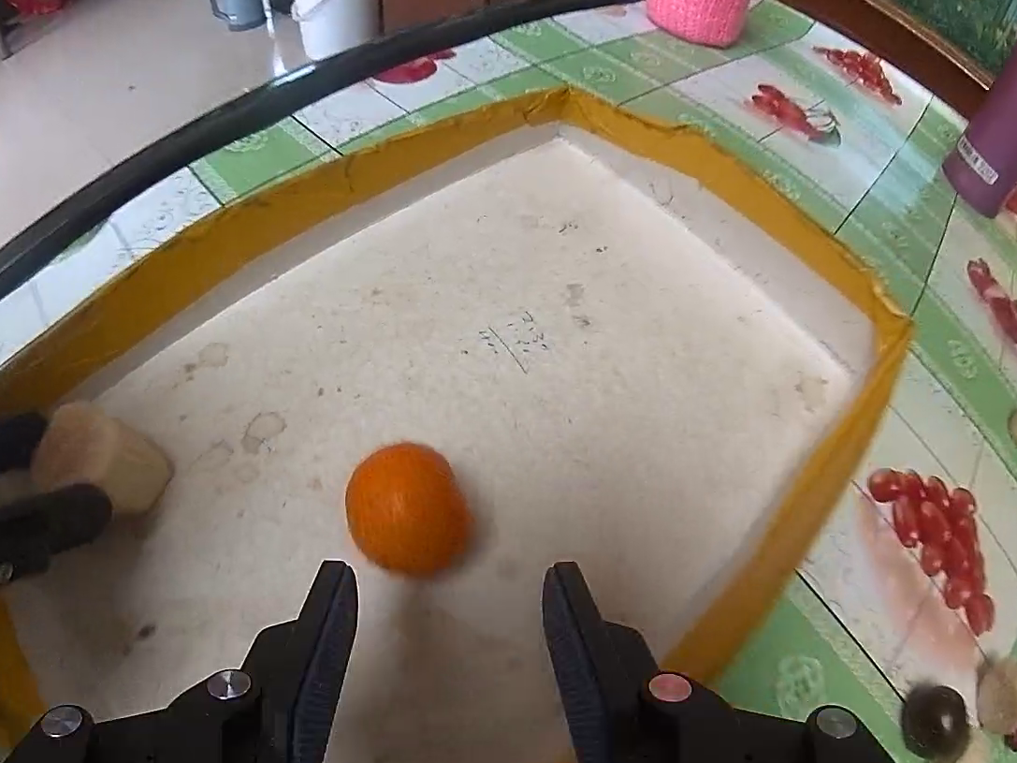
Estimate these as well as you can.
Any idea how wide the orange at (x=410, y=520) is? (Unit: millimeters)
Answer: roughly 31 mm
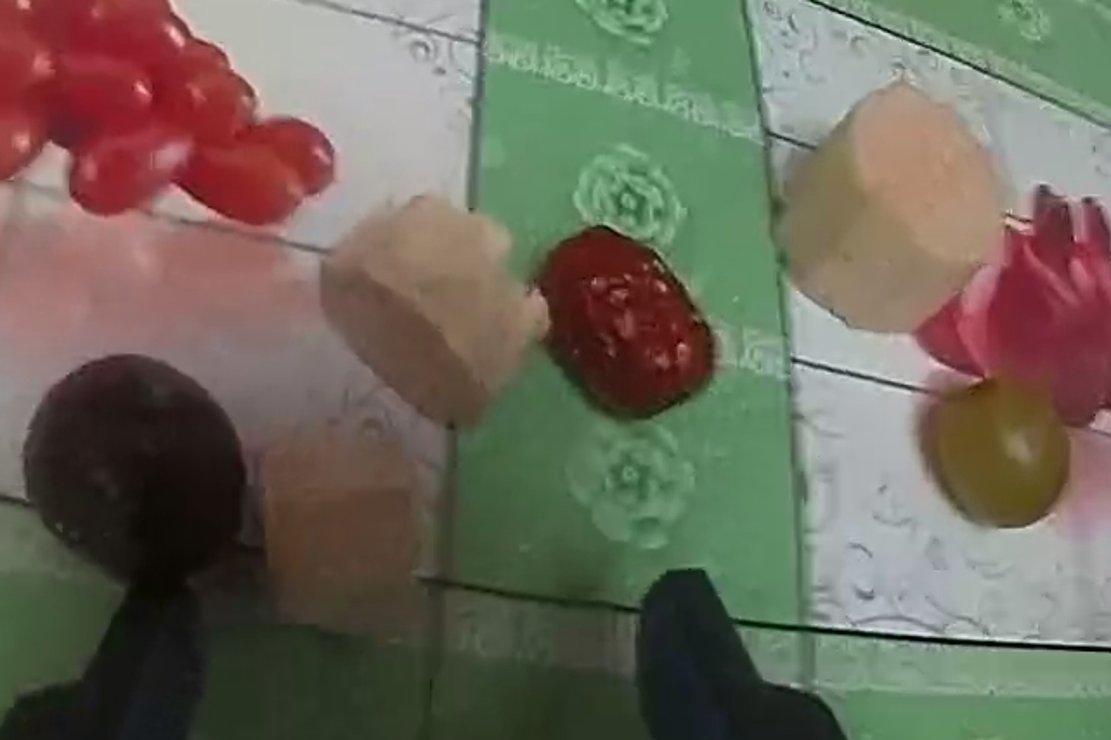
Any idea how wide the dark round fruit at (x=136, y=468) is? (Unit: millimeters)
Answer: roughly 28 mm
